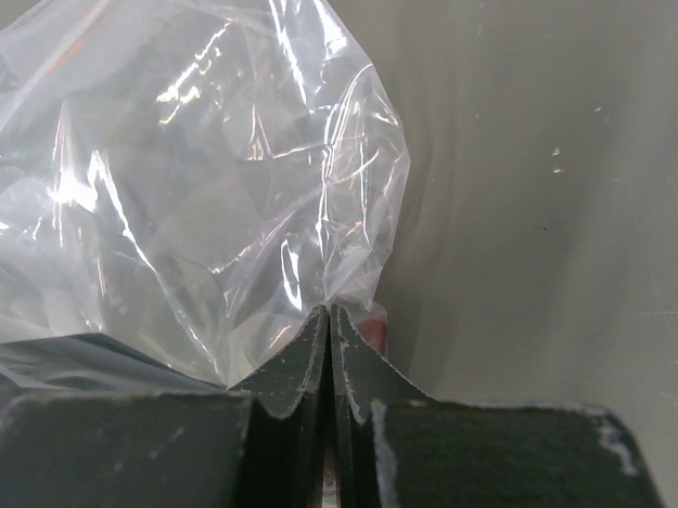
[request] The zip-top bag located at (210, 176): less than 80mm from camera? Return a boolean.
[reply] false
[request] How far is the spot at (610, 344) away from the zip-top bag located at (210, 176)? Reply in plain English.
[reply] The vector from the spot at (610, 344) to the zip-top bag located at (210, 176) has a length of 161mm.
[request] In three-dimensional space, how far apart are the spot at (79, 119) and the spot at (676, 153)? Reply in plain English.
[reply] The segment joining the spot at (79, 119) and the spot at (676, 153) has a length of 234mm.
